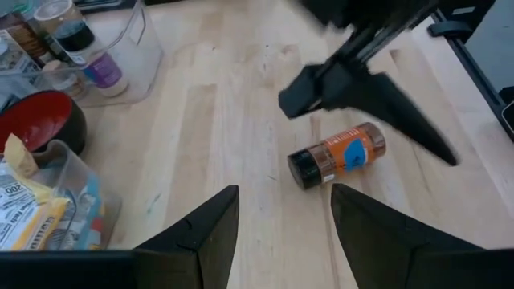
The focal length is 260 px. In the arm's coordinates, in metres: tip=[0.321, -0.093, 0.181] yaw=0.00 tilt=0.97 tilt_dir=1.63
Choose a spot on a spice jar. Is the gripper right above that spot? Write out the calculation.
Spice jar: pixel (337, 156)
Spot straight below the gripper: (285, 272)
Error right in the picture ≈ 0.063 m
Error up in the picture ≈ 0.105 m
Picture right, in the arm's axes = (cos(yaw), sin(yaw)) = (cos(0.00), sin(0.00)) = (1.000, 0.000)
Picture up, in the arm's axes = (-sin(yaw), cos(yaw)) = (0.000, 1.000)
Move = error right * picture right + error up * picture up = 0.063 * (1.000, 0.000) + 0.105 * (0.000, 1.000) = (0.063, 0.105) m
Goal = tip + move = (0.321, -0.093) + (0.063, 0.105) = (0.384, 0.012) m
Length of the move = sqrt(0.063^2 + 0.105^2) = 0.122 m
Lined up (within 0.02 m)? 0.122 >= 0.02, so no
